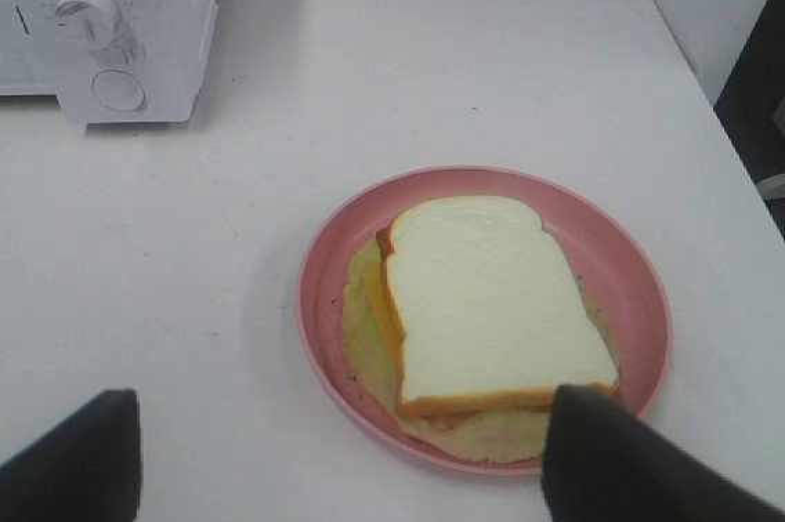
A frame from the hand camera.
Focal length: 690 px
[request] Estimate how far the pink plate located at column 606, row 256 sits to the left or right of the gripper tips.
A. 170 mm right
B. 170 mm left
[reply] A
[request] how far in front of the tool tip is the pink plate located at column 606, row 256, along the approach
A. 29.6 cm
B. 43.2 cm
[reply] A
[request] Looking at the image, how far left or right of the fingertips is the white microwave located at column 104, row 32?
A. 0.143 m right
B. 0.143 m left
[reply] B
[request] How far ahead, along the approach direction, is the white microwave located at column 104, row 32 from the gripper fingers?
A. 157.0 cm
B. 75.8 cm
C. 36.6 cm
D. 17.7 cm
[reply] C
